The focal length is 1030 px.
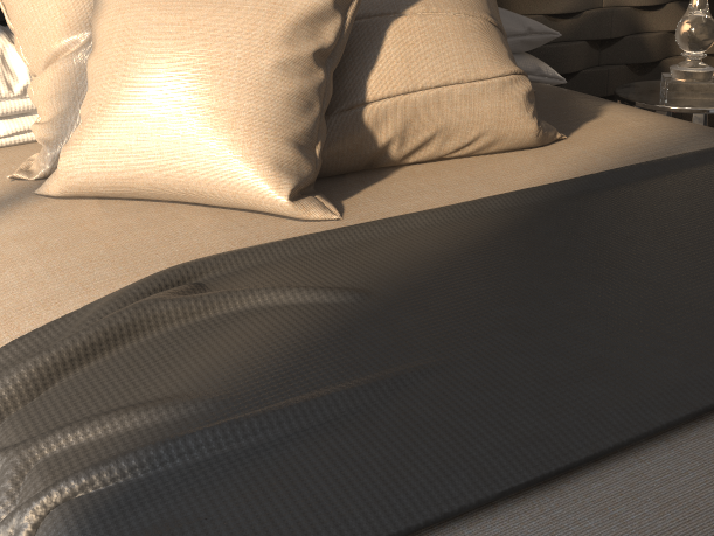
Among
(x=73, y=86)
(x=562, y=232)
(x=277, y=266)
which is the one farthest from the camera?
(x=73, y=86)

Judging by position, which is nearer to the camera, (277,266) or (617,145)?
(277,266)

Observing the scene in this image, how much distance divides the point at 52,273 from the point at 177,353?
1.24ft

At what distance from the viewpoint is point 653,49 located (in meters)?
3.57

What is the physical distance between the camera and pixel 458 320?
1213 millimetres

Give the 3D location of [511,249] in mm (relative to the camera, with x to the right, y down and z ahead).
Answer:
(215, -26, 1422)

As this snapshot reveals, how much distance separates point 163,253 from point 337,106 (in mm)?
454

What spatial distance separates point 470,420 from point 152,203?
852mm

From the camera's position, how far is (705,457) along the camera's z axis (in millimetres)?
1006

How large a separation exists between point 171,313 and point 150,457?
273 millimetres

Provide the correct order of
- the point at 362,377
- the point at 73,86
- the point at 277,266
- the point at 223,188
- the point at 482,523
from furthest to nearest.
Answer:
the point at 73,86, the point at 223,188, the point at 277,266, the point at 362,377, the point at 482,523

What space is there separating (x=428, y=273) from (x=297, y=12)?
0.54m

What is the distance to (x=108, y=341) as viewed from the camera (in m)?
1.19

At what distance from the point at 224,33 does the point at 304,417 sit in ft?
2.63

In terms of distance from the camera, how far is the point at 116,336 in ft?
3.92

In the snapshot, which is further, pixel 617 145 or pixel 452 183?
pixel 617 145

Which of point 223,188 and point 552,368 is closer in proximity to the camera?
point 552,368

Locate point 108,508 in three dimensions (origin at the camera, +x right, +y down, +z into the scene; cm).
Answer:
(-22, 22, 95)

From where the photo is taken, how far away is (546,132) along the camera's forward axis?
199cm

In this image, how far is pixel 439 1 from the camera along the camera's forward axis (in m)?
1.88

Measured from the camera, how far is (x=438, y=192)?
174 cm

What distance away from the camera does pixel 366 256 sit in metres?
1.40

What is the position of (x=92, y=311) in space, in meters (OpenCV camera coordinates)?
(-0.32, 0.05, 1.26)
